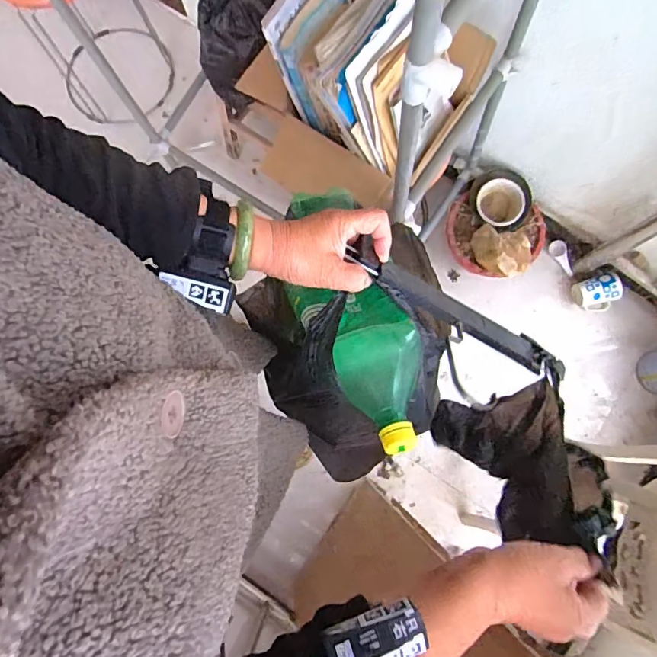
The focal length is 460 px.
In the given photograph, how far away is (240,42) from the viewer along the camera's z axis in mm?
967

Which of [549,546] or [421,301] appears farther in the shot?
[421,301]

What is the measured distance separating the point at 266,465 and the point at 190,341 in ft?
0.705

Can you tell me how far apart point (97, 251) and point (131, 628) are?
16.9 centimetres

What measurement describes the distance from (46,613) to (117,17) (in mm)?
1803

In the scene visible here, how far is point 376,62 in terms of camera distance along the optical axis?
0.698 metres

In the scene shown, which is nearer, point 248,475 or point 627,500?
point 248,475

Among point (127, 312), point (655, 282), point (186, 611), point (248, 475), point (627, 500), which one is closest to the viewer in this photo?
point (186, 611)

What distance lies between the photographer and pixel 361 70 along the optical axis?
69.3 cm

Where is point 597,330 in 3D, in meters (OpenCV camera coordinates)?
(0.773, 0.005, 1.324)

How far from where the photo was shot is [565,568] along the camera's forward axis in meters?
0.373

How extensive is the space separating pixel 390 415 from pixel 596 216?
3.496 feet

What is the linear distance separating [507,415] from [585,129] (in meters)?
0.832

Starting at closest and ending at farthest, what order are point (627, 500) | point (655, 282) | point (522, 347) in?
point (522, 347), point (627, 500), point (655, 282)

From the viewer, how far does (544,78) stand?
0.955 meters

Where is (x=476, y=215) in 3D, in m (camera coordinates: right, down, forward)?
(0.389, -0.297, 1.211)

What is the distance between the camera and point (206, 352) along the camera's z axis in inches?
11.04

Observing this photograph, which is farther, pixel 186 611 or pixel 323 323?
pixel 323 323

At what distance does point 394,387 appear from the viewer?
410 millimetres

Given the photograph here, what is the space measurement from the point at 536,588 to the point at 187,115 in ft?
4.702

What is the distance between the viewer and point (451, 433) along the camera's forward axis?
54.1 centimetres

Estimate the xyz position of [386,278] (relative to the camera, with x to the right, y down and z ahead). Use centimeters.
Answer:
(5.6, -4.8, 44.6)

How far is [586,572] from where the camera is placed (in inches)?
15.16
